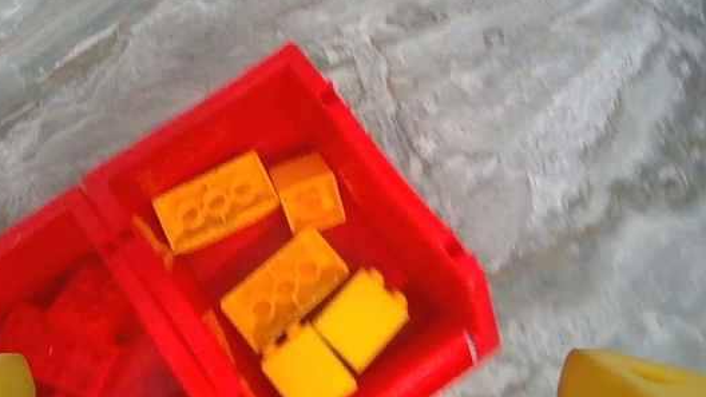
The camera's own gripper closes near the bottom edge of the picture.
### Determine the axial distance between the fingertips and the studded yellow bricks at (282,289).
about 0.158 m

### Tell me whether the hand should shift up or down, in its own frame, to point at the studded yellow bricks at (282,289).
down

